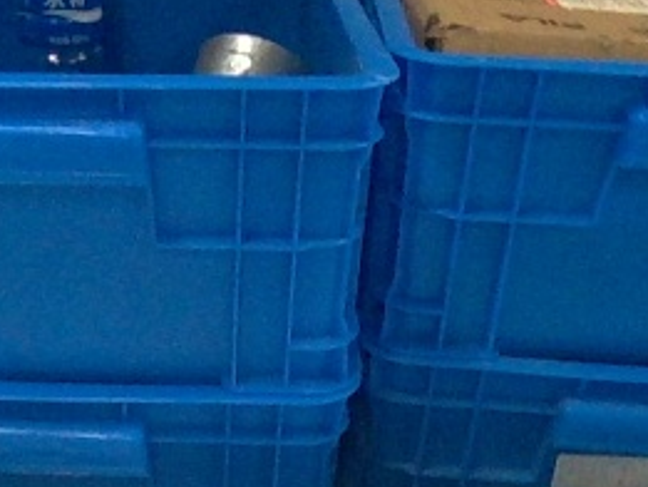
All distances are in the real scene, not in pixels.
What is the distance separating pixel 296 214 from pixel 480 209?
0.103 metres

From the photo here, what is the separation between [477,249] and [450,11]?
0.133 metres

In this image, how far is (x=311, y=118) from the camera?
1.449 ft

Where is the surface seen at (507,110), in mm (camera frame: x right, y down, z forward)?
(84, -61, 489)

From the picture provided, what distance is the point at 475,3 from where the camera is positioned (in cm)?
61.8

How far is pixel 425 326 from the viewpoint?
53.6cm

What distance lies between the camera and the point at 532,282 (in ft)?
1.732

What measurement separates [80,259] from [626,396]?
0.295 metres

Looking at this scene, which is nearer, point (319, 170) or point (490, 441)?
point (319, 170)

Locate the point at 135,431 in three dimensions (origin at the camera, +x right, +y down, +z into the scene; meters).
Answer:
(-0.094, 0.094, 0.490)

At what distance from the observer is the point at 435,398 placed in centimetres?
55.0

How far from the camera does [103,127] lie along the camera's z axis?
0.422 metres

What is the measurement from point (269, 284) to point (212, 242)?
3.6cm

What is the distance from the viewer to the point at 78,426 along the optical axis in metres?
0.490

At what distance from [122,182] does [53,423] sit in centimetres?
14.0

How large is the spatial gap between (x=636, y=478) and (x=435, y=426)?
0.396 feet

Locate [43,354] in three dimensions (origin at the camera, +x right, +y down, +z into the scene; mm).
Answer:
(-138, 54, 482)

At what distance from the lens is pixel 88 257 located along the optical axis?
1.511ft

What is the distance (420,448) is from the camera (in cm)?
56.5

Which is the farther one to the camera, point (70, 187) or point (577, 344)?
point (577, 344)
